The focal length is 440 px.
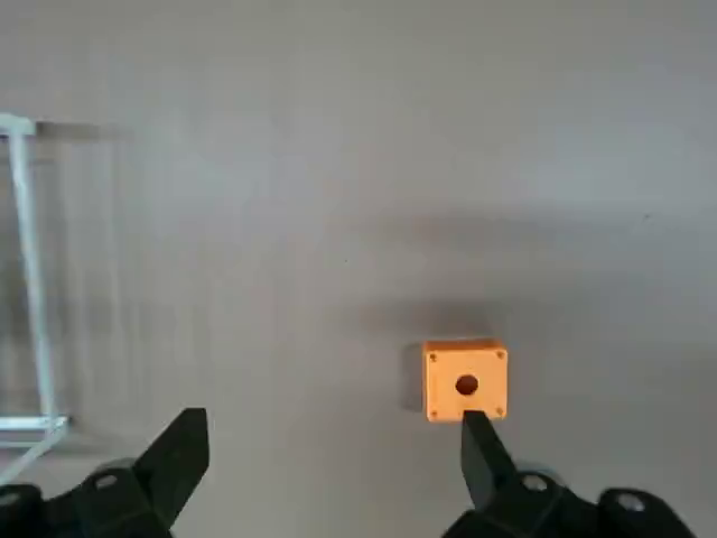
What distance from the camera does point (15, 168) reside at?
15.88 inches

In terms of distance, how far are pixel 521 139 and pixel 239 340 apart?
0.336 m

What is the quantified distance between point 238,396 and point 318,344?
0.329 ft

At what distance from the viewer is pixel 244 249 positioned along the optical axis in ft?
1.384

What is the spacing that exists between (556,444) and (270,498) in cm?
31.1

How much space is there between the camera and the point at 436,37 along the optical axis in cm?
39.3

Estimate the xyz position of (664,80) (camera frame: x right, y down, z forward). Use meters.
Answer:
(0.283, -0.181, 0.401)

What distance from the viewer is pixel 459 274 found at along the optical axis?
42.8 centimetres

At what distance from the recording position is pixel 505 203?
417mm

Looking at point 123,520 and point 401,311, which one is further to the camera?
point 401,311

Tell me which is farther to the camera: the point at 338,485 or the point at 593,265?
the point at 338,485

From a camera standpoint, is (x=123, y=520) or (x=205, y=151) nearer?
(x=123, y=520)

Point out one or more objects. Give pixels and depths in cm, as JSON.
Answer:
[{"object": "orange button box", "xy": [466, 383], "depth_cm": 41.8}]

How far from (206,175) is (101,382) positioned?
240mm

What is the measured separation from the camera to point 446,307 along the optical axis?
1.422 feet

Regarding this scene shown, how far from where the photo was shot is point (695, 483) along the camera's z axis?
0.468 metres

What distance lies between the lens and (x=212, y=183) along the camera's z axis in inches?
16.19

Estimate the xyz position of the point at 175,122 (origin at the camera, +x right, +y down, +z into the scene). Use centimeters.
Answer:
(-17.2, -14.2, 40.2)
